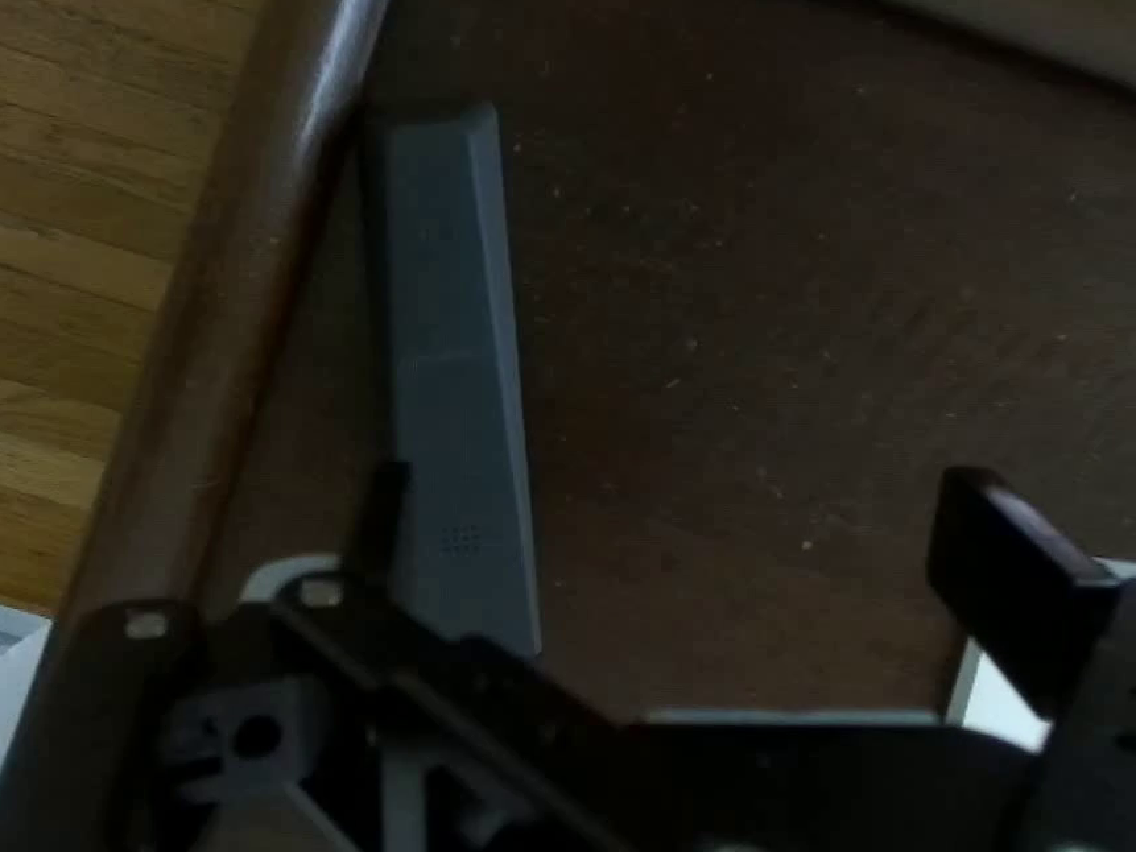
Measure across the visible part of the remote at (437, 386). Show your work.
True size ≈ 4.0 cm
Edge pixels: (389, 390), (518, 380)
Apparent size = √((518 − 389)² + (390 − 380)²) = 129 px
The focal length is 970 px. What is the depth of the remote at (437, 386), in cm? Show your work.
Depth = focal length × true size / apparent size = 970 × 4.0 / 129 = 30.1 cm
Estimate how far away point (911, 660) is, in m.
0.326
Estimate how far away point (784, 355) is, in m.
0.324
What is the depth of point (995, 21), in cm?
31.8
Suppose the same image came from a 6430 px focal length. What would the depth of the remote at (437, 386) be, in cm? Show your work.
Depth = focal length × true size / apparent size = 6430 × 4.0 / 129 = 199.4 cm
